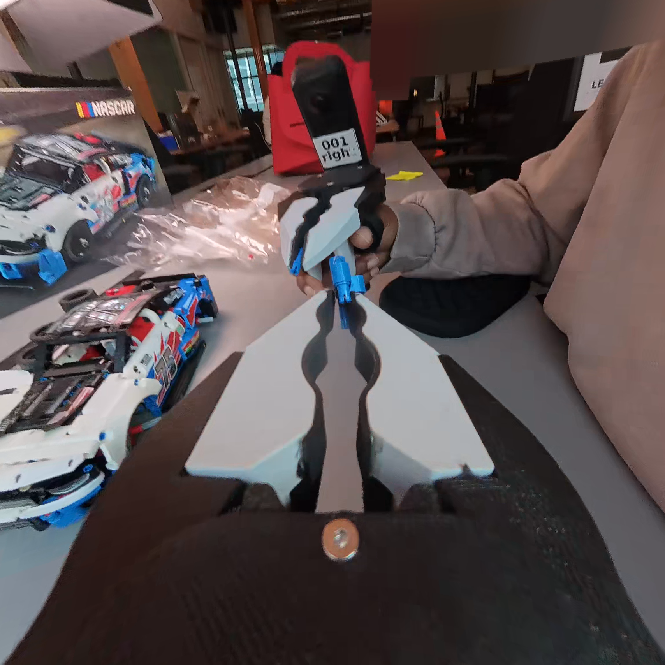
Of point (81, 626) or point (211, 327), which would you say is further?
point (211, 327)

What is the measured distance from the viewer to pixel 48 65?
50.3 cm

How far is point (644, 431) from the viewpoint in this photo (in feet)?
0.591

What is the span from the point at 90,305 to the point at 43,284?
28.9 cm

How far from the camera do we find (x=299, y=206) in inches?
9.99

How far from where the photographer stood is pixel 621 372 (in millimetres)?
202

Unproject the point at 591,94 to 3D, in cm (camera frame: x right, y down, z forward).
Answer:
(48.2, -44.4, 55.4)

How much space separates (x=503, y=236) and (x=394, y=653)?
38.0cm

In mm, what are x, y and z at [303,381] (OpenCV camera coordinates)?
(-8, 13, 86)

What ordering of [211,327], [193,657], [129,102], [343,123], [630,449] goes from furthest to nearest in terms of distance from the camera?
[129,102] → [211,327] → [343,123] → [630,449] → [193,657]

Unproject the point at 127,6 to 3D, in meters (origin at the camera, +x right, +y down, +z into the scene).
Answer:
(-0.248, -0.396, 0.378)

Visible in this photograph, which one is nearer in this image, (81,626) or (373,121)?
(81,626)

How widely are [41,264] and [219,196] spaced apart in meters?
0.313

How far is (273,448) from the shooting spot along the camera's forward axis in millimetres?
69

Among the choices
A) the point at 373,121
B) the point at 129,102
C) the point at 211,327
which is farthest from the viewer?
the point at 373,121

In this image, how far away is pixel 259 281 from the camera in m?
0.473

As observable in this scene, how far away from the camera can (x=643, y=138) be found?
0.207 meters

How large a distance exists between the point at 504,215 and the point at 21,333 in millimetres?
615

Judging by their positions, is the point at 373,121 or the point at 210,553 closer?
the point at 210,553

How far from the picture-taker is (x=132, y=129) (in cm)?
55.4

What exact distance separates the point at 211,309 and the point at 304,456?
0.356 meters

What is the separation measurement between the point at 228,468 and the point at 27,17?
29.75 inches

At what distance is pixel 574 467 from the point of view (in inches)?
7.75
